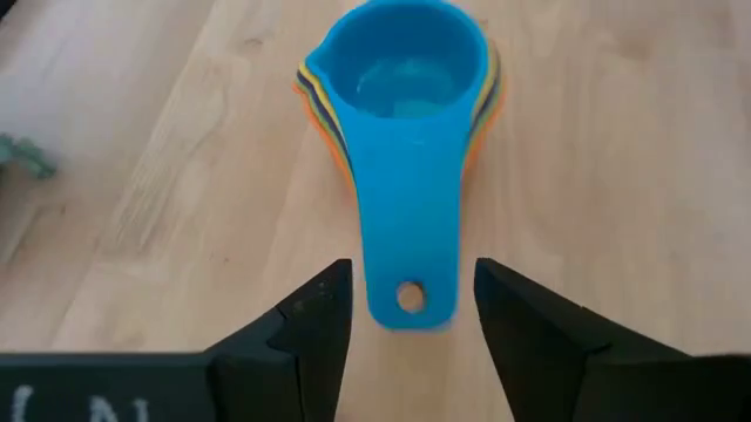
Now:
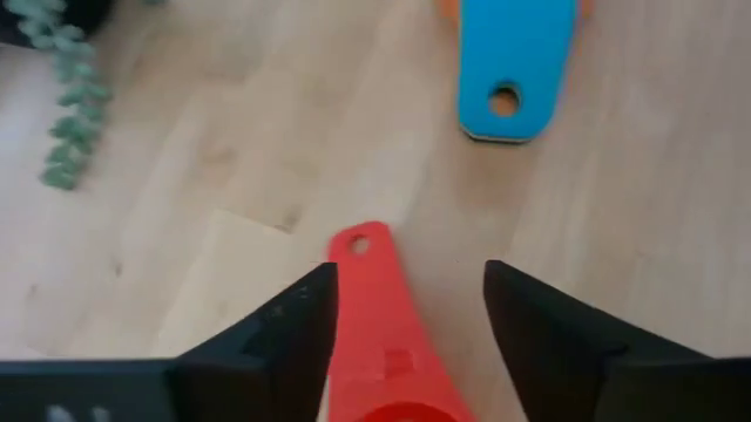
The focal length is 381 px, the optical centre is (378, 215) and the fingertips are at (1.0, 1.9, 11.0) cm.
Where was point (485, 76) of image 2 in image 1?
[389, 275]
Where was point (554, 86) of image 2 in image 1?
[453, 278]
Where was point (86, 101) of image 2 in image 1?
out of view
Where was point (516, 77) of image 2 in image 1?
[419, 276]
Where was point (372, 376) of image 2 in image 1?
out of view
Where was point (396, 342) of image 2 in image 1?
out of view
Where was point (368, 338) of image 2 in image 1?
out of view
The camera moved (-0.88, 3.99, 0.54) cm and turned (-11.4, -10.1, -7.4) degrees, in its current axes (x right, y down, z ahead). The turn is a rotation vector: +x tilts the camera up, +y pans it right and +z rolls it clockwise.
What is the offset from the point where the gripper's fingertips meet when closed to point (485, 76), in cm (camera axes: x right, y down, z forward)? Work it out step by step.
Same point in image 1: (389, 275)
Lens distortion: small
With the camera's turn undone = (389, 275) rotated by (11.4, 10.1, 7.4) degrees = (454, 204)
Disparity in y = 204 - 76 = 128 px
Pixels from centre = 204 - 215 = -11 px
Depth = (focal length × move down - pixels from centre × move ahead) / disparity = (381 × 3.99 - (-11) × 0.54) / 128 = (1520.19 - (-5.94)) / 128 = 1526.13 / 128 = 11.9 cm
Right of the camera = (x - centre x) × depth / focal length = (485 - 378) × 11.9 / 381 = 3.3 cm
Down from the camera = (y - centre y) × depth / focal length = (76 - 215) × 11.9 / 381 = -4.3 cm
From the fingertips = (right, down, depth) - fingertips = (3.3, -4.3, 11.9) - (1.0, 1.9, 11.0) = (2.3, -6.2, 0.9) cm
Would the fingertips close on that exact spot? no
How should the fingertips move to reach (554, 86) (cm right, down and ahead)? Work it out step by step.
Same point in image 1: (453, 278)
Lens distortion: small
With the camera's turn undone = (453, 278) rotated by (11.4, 10.1, 7.4) degrees = (520, 217)
Disparity in y = 217 - 86 = 131 px
Pixels from centre = 217 - 215 = 2 px
Depth = (focal length × move down - pixels from centre × move ahead) / disparity = (381 × 3.99 - 2 × 0.54) / 131 = (1520.19 - 1.08) / 131 = 1519.11 / 131 = 11.6 cm
Right of the camera = (x - centre x) × depth / focal length = (554 - 378) × 11.6 / 381 = 5.4 cm
Down from the camera = (y - centre y) × depth / focal length = (86 - 215) × 11.6 / 381 = -3.9 cm
From the fingertips = (right, down, depth) - fingertips = (5.4, -3.9, 11.6) - (1.0, 1.9, 11.0) = (4.4, -5.8, 0.6) cm
Would the fingertips close on that exact spot? no
